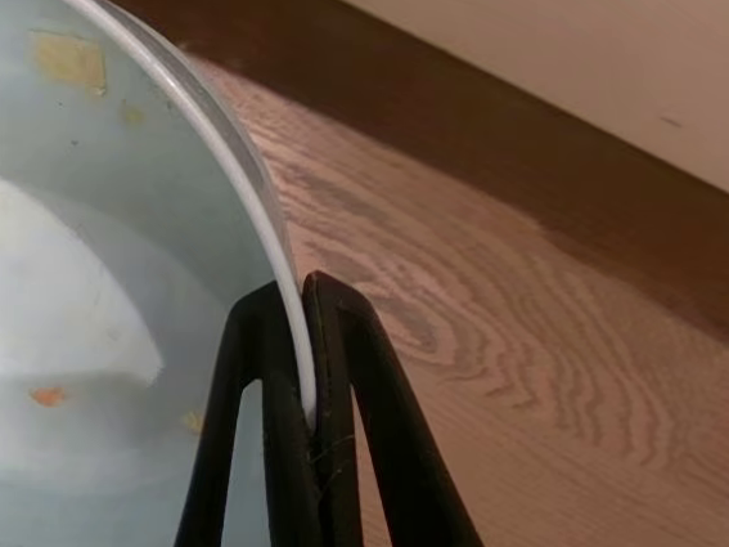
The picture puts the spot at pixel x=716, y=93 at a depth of 534 mm.
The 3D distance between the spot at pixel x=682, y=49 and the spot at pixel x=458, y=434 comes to 343 mm.
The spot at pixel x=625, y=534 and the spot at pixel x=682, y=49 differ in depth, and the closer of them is the spot at pixel x=682, y=49.
